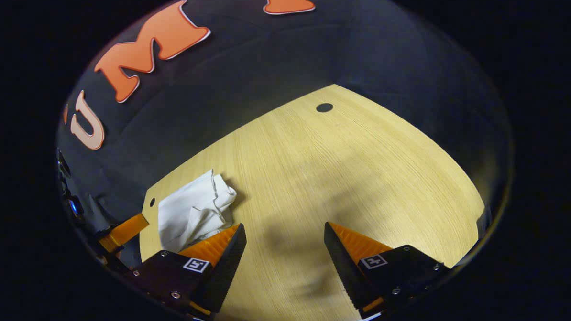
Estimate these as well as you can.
(1) From where this photo was taken, how far away is pixel column 240, row 123? Tell me briefly.
Solution: Its depth is about 0.546 m.
(2) Tell me how far into the scene pixel column 235, row 79 sits, measured from the camera. Tell me briefly.
Solution: Its depth is about 0.390 m.
(3) Pixel column 273, row 95 is how far from the camera? Tell me briefly.
Solution: Around 0.494 m.
(4) For this image, determine the depth of pixel column 336, row 55. Tell me briefly.
Solution: Maybe 0.402 m.
(5) I'd like the distance from the camera to pixel column 204, row 147. Tell me briefly.
Solution: That's 0.567 m.
(6) Camera-to-pixel column 406, row 170 range? Tell me briefly.
Solution: It's 0.225 m away.
(7) From where this photo was taken, how far away is pixel column 159, row 196? Tell me briefly.
Solution: Depth: 0.531 m.
(8) I want to know how far pixel column 406, row 170 is from pixel column 204, row 147. Tell me briefly.
Solution: roughly 0.663 m
